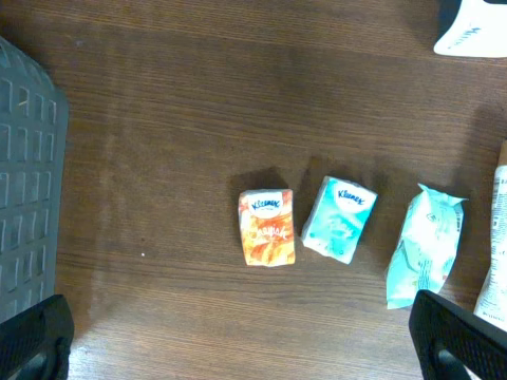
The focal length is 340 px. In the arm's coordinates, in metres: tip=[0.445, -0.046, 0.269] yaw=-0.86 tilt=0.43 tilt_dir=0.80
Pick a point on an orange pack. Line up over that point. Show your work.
Orange pack: pixel (265, 205)
Spot straight below the gripper: (253, 218)
Gap right in the picture ≈ 0.012 m
Gap up in the picture ≈ 0.014 m
Picture right, in the arm's axes = (cos(yaw), sin(yaw)) = (cos(-0.86), sin(-0.86)) = (0.652, -0.758)
Picture up, in the arm's axes = (-sin(yaw), cos(yaw)) = (0.758, 0.652)
Move = gap right × picture right + gap up × picture up = 0.012 × (0.652, -0.758) + 0.014 × (0.758, 0.652) = (0.018, 0.000) m
Goal = tip + move = (0.445, -0.046) + (0.018, 0.000) = (0.463, -0.046) m
Distance to move = √(0.018² + 0.000²) = 0.018 m
Lined up before moving (within 0.02 m)? 0.018 < 0.02, so yes
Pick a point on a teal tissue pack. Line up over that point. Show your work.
Teal tissue pack: pixel (344, 202)
Spot straight below the gripper: (253, 218)
Gap right in the picture ≈ 0.089 m
Gap up in the picture ≈ 0.018 m
Picture right, in the arm's axes = (cos(yaw), sin(yaw)) = (cos(-0.86), sin(-0.86)) = (0.652, -0.758)
Picture up, in the arm's axes = (-sin(yaw), cos(yaw)) = (0.758, 0.652)
Move = gap right × picture right + gap up × picture up = 0.089 × (0.652, -0.758) + 0.018 × (0.758, 0.652) = (0.072, -0.056) m
Goal = tip + move = (0.445, -0.046) + (0.072, -0.056) = (0.517, -0.102) m
Distance to move = √(0.072² + (-0.056)²) = 0.091 m
Lined up before moving (within 0.02 m)? 0.091 ≥ 0.02, so no
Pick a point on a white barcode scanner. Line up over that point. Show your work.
White barcode scanner: pixel (490, 27)
Spot straight below the gripper: (253, 218)
Gap right in the picture ≈ 0.209 m
Gap up in the picture ≈ 0.177 m
Picture right, in the arm's axes = (cos(yaw), sin(yaw)) = (cos(-0.86), sin(-0.86)) = (0.652, -0.758)
Picture up, in the arm's axes = (-sin(yaw), cos(yaw)) = (0.758, 0.652)
Move = gap right × picture right + gap up × picture up = 0.209 × (0.652, -0.758) + 0.177 × (0.758, 0.652) = (0.270, -0.043) m
Goal = tip + move = (0.445, -0.046) + (0.270, -0.043) = (0.715, -0.089) m
Distance to move = √(0.270² + (-0.043)²) = 0.273 m
Lined up before moving (within 0.02 m)? 0.273 ≥ 0.02, so no
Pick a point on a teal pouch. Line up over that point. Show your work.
Teal pouch: pixel (425, 254)
Spot straight below the gripper: (253, 218)
Gap right in the picture ≈ 0.164 m
Gap up in the picture ≈ -0.030 m
Picture right, in the arm's axes = (cos(yaw), sin(yaw)) = (cos(-0.86), sin(-0.86)) = (0.652, -0.758)
Picture up, in the arm's axes = (-sin(yaw), cos(yaw)) = (0.758, 0.652)
Move = gap right × picture right + gap up × picture up = 0.164 × (0.652, -0.758) + (-0.030) × (0.758, 0.652) = (0.084, -0.144) m
Goal = tip + move = (0.445, -0.046) + (0.084, -0.144) = (0.529, -0.190) m
Distance to move = √(0.084² + (-0.144)²) = 0.167 m
Lined up before moving (within 0.02 m)? 0.167 ≥ 0.02, so no
